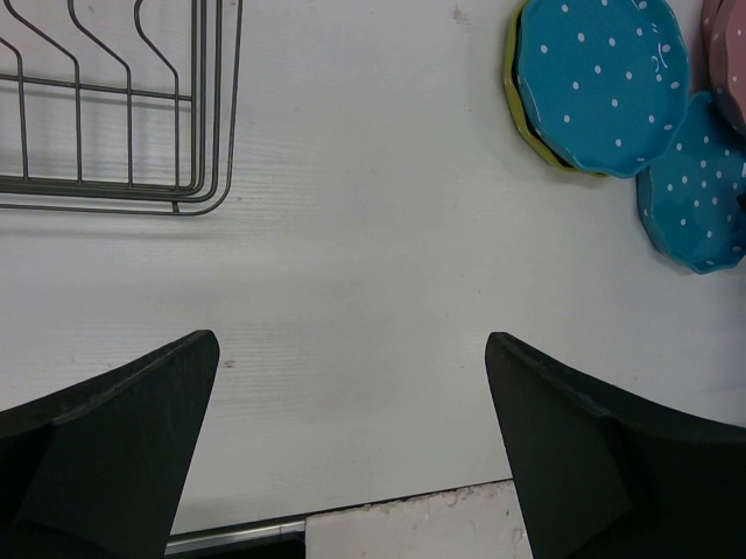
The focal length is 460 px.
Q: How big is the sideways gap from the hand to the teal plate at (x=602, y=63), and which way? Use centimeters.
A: right 22.0
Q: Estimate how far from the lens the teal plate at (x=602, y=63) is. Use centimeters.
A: 41.7
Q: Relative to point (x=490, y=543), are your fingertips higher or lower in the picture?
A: higher
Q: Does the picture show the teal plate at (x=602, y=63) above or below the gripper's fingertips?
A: above
